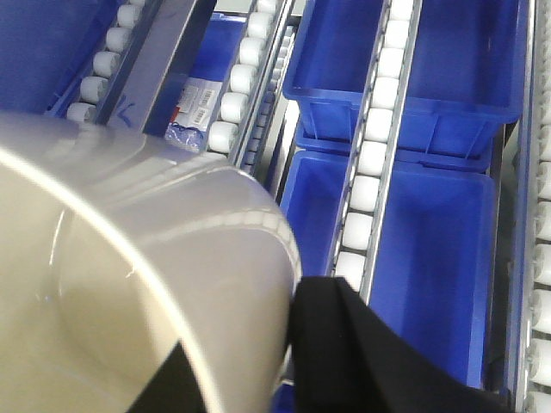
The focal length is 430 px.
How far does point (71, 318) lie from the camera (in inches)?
5.99

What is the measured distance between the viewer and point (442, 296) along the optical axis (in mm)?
787

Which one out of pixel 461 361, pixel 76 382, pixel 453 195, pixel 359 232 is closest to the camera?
pixel 76 382

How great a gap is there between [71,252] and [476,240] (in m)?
0.679

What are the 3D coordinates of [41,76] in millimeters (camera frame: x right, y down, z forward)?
(-226, -114, 421)

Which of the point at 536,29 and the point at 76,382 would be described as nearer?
the point at 76,382

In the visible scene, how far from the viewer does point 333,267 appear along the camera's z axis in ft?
1.152

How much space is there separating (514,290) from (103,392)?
0.342 meters

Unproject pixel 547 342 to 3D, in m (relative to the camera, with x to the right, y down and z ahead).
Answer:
(0.202, 0.110, 0.317)

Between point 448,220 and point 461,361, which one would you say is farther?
point 448,220

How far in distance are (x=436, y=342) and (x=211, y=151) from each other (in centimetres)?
56.8

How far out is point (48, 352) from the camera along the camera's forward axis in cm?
14.6

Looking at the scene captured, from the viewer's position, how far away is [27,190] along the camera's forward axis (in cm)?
13.5

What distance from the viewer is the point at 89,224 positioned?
0.485 feet

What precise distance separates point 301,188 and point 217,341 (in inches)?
28.98

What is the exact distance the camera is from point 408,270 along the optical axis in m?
0.824

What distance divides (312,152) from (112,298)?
0.654 m

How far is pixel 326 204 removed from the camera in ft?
2.855

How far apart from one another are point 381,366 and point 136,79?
0.400 metres

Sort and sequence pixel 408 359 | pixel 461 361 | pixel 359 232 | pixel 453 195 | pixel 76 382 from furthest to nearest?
pixel 453 195
pixel 461 361
pixel 359 232
pixel 76 382
pixel 408 359

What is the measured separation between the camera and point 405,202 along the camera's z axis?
2.720 ft

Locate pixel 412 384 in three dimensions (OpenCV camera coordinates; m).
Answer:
(0.022, 0.031, 0.069)

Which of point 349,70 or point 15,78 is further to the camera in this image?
point 349,70
